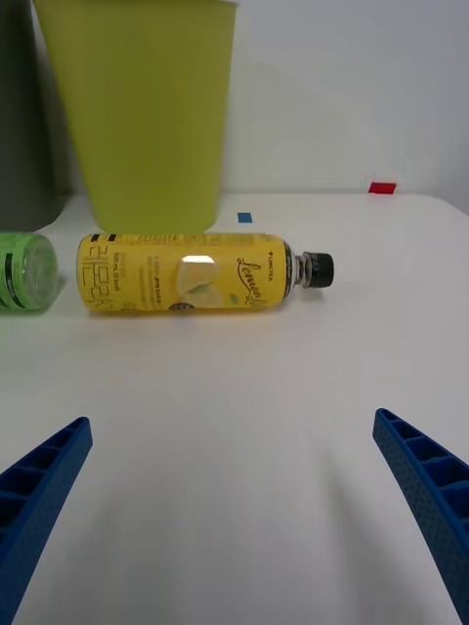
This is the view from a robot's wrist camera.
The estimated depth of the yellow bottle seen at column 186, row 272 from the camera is 29.3 cm.
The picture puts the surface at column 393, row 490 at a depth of 20.2 cm.
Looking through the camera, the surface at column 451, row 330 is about 32.2 cm away.
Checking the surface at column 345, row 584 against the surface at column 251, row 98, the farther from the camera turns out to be the surface at column 251, row 98.
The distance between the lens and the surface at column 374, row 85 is 53.5 cm.
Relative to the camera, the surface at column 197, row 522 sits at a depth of 18.6 cm.
